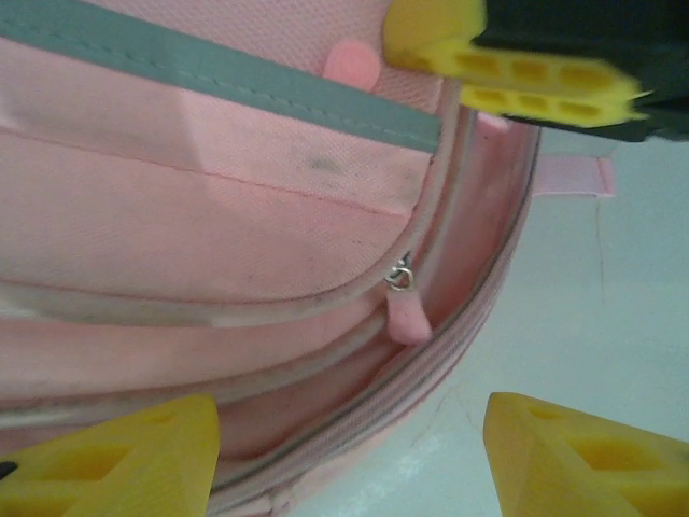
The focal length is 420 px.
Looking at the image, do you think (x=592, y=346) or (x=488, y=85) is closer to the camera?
(x=488, y=85)

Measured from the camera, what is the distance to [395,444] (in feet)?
0.685

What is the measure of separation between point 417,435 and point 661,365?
0.187m

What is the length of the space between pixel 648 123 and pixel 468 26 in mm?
48

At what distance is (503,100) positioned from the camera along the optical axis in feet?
0.360

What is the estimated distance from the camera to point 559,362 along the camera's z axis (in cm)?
25.0

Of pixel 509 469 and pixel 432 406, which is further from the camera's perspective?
pixel 432 406

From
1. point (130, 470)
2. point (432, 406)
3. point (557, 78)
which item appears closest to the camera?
point (130, 470)

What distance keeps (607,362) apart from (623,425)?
22.6cm

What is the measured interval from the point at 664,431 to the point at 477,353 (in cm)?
15.4

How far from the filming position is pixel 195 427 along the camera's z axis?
0.081 metres

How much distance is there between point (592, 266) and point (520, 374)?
0.089 metres

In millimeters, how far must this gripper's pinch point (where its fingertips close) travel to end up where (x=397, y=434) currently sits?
130

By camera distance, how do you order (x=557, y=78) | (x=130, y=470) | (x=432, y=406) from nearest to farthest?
(x=130, y=470) < (x=557, y=78) < (x=432, y=406)

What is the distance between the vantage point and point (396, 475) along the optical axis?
0.207 m

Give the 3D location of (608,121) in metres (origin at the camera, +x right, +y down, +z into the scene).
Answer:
(0.063, -0.033, 0.101)

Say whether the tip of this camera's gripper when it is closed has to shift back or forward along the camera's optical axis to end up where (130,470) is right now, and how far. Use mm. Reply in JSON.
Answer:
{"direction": "back", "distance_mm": 31}

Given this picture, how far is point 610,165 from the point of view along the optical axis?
0.283m

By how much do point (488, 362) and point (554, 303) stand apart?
0.060 meters

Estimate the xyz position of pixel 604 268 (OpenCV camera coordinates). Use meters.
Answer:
(0.168, 0.007, 0.272)

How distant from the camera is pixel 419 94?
0.109 metres

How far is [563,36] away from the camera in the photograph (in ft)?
0.252

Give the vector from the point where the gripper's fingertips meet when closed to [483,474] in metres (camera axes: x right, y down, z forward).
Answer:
(0.072, 0.081, 0.130)

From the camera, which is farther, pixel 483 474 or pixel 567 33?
pixel 483 474

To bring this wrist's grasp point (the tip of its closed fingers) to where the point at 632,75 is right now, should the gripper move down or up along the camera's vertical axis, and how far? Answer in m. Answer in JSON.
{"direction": "up", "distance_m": 0.069}

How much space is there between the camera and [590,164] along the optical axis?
0.907ft

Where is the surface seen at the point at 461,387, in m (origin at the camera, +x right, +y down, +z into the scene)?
(0.062, 0.069, 0.225)
